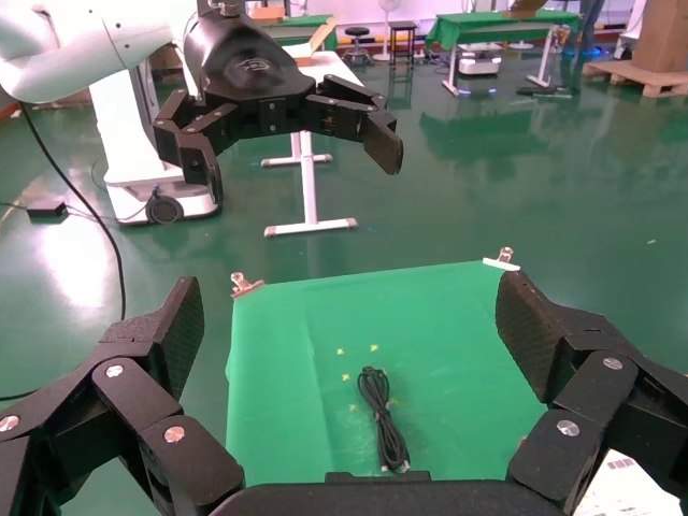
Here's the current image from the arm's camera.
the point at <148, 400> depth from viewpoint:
8.9 cm
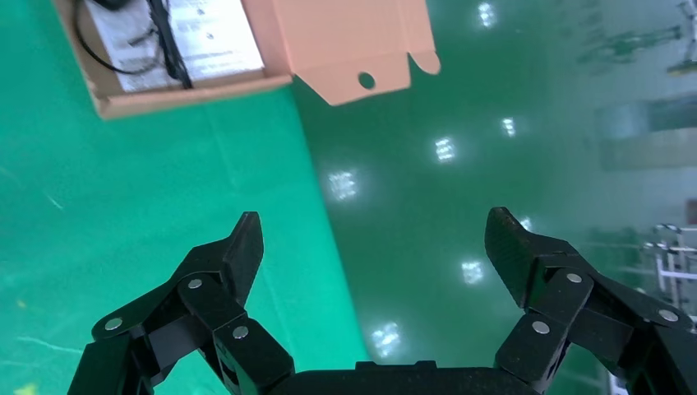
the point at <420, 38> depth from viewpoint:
49.9 cm
